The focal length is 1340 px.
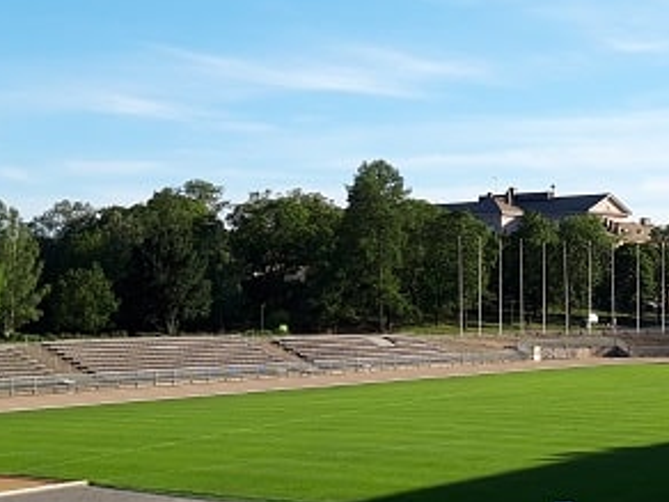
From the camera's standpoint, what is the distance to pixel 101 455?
157ft

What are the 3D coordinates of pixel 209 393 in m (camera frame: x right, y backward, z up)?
(-6.63, -74.28, -7.74)

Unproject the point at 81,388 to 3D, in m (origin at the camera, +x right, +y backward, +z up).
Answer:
(-13.61, -76.17, -7.60)

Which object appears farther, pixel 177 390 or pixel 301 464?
pixel 177 390

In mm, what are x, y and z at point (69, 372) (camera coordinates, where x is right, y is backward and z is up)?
(-15072, -80880, -7127)

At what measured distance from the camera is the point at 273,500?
36.7 meters

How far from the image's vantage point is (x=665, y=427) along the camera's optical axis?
5215cm

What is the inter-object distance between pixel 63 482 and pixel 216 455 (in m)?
6.55

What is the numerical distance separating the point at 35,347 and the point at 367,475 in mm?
46458

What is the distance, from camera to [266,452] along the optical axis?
154 feet

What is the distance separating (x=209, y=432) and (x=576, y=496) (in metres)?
21.7

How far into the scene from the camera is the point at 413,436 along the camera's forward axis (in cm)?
5101

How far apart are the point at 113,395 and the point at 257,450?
86.6ft

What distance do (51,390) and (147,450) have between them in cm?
2757

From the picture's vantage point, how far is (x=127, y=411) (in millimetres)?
64396

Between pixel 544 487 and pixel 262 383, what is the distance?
147ft

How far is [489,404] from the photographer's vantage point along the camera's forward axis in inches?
2536

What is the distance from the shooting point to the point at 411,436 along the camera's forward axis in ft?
167

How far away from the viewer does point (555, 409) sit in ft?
201
